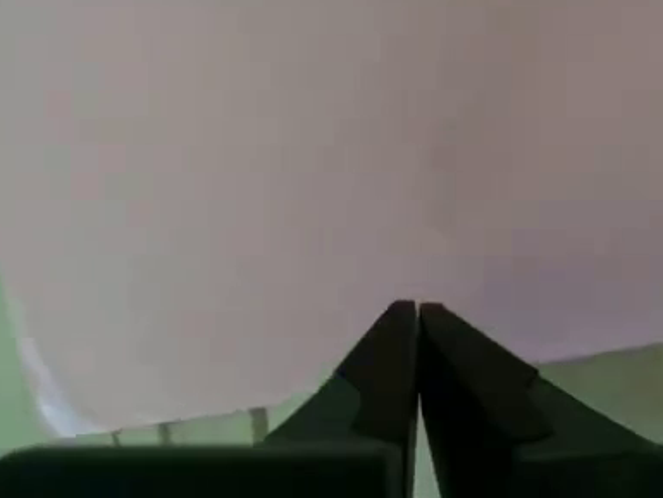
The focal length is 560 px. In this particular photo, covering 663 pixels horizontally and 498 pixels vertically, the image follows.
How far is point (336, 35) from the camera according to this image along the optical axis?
0.123 meters

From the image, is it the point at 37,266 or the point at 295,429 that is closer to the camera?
the point at 295,429

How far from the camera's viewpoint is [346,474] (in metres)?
0.036

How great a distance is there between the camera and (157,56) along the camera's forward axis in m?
0.145

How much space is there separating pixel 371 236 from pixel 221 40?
0.198 feet

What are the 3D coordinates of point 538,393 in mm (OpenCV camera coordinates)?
(25, 18, 67)

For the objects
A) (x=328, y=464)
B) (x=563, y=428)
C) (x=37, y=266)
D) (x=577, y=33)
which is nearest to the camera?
(x=328, y=464)

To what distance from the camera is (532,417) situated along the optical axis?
61 mm

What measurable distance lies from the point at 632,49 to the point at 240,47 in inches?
3.37

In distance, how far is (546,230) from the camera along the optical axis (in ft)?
0.357

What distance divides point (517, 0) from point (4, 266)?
0.532ft

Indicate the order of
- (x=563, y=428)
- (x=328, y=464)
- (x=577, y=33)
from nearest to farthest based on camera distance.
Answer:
(x=328, y=464), (x=563, y=428), (x=577, y=33)

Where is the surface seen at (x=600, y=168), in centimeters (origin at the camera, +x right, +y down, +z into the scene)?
(5.1, -1.6, 10.3)

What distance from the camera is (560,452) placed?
0.048m

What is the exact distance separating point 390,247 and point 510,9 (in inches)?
2.14

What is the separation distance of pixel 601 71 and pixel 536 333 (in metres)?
0.053

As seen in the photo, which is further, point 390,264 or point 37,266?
point 37,266

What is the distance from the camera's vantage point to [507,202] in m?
0.112

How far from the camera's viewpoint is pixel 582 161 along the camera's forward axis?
10.5 centimetres

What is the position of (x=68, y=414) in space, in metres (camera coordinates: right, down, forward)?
(-0.077, 0.049, 0.172)

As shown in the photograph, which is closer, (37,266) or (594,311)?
(594,311)

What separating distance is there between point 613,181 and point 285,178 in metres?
0.071

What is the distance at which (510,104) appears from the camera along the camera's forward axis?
109mm
